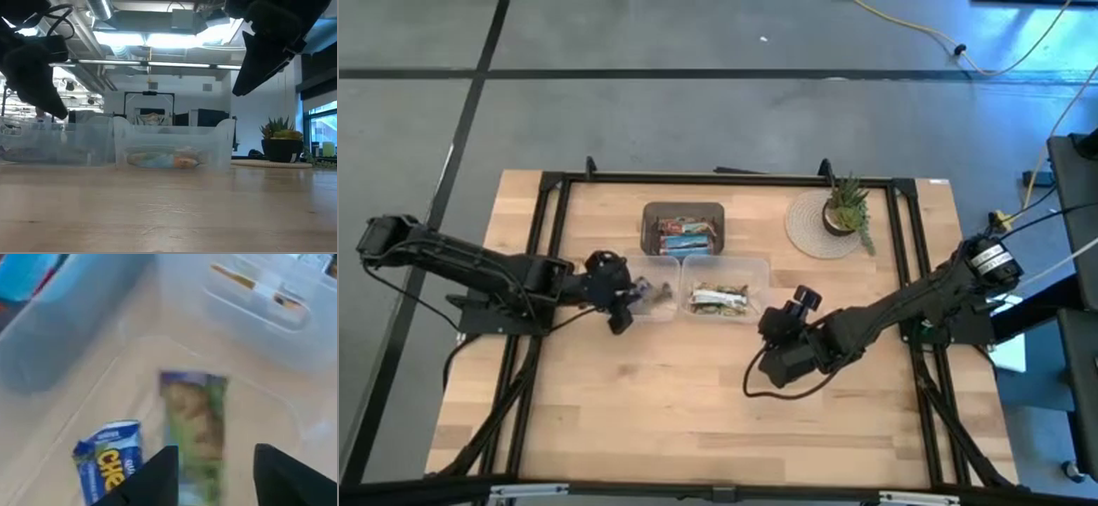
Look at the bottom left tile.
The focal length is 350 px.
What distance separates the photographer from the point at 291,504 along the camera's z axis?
7.2 centimetres

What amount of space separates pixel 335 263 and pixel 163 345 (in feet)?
0.393

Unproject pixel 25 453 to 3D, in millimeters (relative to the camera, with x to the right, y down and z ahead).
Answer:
(-77, 40, 188)

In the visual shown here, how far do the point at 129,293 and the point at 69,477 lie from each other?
11.5 cm

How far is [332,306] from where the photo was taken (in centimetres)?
14.9

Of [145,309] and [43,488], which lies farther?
[145,309]

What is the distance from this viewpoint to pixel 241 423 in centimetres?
20.1

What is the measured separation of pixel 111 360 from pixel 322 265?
13.8 centimetres

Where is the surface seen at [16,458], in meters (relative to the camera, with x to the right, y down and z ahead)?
(-0.081, 0.042, 0.186)

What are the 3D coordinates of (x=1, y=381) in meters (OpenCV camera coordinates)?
(-0.097, 0.001, 0.205)

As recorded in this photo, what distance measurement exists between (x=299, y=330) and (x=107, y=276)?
9.8cm

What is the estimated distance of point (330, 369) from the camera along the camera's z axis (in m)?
0.177

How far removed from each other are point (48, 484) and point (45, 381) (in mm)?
61

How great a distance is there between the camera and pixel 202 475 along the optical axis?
0.606 ft

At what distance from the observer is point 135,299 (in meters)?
0.229

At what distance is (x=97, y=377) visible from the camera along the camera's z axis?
210 millimetres

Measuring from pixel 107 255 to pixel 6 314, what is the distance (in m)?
0.087

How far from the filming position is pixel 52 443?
191 mm

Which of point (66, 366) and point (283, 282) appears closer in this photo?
point (283, 282)

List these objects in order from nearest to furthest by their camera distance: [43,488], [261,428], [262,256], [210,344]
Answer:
[262,256], [43,488], [261,428], [210,344]

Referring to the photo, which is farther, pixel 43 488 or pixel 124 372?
pixel 124 372

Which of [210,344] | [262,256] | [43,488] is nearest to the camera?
[262,256]

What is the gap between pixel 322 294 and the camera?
0.148 meters
